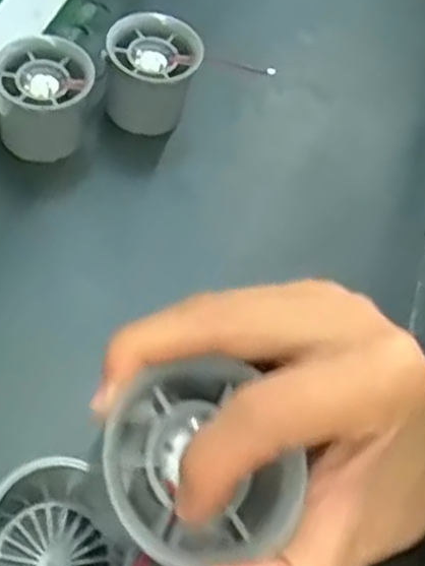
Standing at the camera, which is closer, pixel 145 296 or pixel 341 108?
pixel 145 296

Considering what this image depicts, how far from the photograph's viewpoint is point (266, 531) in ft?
0.760

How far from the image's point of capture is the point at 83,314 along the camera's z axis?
0.471 meters

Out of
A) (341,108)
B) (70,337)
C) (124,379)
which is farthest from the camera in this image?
(341,108)

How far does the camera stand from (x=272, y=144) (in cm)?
49.8

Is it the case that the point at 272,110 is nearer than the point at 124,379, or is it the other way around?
the point at 124,379

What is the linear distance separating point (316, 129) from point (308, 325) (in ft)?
1.019

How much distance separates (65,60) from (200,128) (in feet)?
0.313

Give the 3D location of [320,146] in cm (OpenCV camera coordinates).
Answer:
(6.9, -8.7, 50.8)

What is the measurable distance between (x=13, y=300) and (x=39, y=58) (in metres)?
0.142

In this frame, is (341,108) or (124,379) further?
(341,108)

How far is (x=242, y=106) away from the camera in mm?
500

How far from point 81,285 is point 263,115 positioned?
15.9 cm

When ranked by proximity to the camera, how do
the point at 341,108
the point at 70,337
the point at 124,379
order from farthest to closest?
the point at 341,108 > the point at 70,337 > the point at 124,379

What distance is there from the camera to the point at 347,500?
0.750 ft

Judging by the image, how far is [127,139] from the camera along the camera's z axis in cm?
47.8

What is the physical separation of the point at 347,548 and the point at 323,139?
32.6 centimetres

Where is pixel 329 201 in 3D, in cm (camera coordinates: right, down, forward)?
(7.0, -5.0, 48.6)

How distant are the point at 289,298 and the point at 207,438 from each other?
0.047 meters

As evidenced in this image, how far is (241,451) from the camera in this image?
8.36 inches

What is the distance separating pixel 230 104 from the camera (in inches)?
19.49

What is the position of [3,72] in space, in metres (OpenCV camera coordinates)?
(-0.116, -0.117, 0.426)

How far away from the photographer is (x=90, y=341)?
1.553ft
